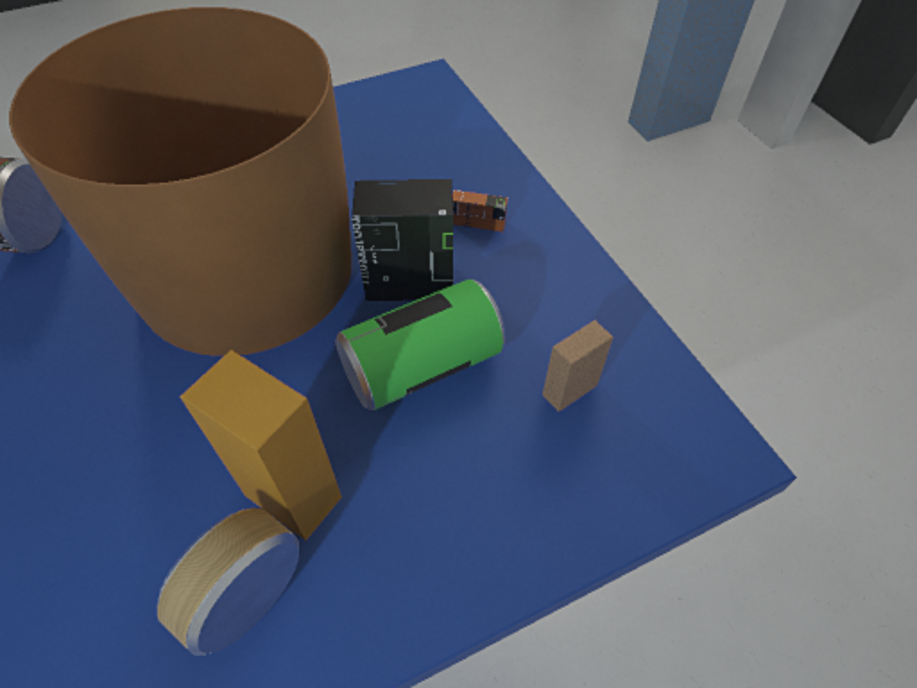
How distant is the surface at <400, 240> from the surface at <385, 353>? 10 centimetres
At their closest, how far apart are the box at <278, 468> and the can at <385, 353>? 6 centimetres
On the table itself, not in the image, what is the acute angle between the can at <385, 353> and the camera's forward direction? 61 deg
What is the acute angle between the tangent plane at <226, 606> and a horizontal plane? 90 deg
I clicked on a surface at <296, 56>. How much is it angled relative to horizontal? 90 deg
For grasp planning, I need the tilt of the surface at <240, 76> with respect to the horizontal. 89 deg
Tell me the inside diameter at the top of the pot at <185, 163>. 21 centimetres
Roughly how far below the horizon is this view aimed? 54 deg
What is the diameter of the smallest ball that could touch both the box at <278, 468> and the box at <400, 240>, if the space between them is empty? 16 centimetres
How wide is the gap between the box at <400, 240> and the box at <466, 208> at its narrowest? 5 centimetres
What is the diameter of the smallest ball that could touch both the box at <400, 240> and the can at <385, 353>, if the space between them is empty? 2 centimetres
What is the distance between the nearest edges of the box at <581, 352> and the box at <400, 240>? 12 centimetres
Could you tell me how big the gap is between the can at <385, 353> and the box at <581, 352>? 4 centimetres
